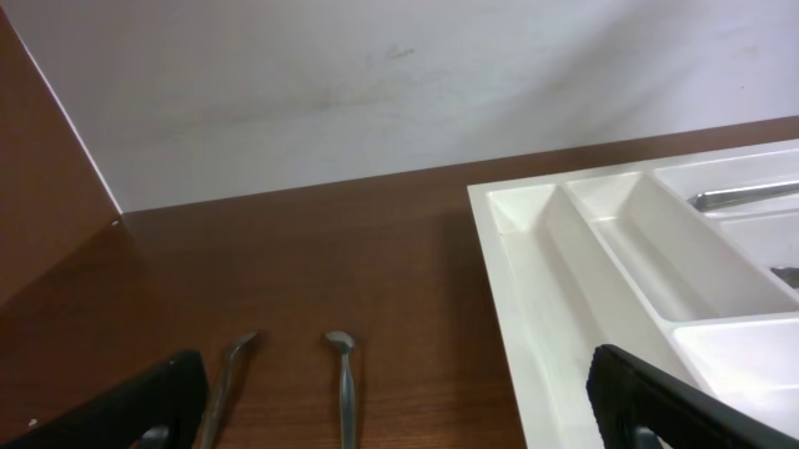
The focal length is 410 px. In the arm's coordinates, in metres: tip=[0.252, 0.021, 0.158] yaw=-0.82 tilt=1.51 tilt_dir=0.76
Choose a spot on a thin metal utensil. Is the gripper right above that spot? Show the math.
Thin metal utensil: at (340, 338)
Where the gripper would land: below the image
Offset right in the image ≈ -0.077 m
Offset up in the image ≈ 0.177 m
Image right, in the arm's axes = (cos(yaw), sin(yaw)) = (cos(-0.82), sin(-0.82)) = (0.682, -0.731)
Image up, in the arm's axes = (-sin(yaw), cos(yaw)) = (0.731, 0.682)
Move = offset right × image right + offset up × image up = -0.077 × (0.682, -0.731) + 0.177 × (0.731, 0.682) = (0.077, 0.177) m
New position = tip + move = (0.252, 0.021) + (0.077, 0.177) = (0.329, 0.198) m
Distance to move = √(0.077² + 0.177²) = 0.193 m
Lined up (within 0.02 m)? 0.193 ≥ 0.02, so no
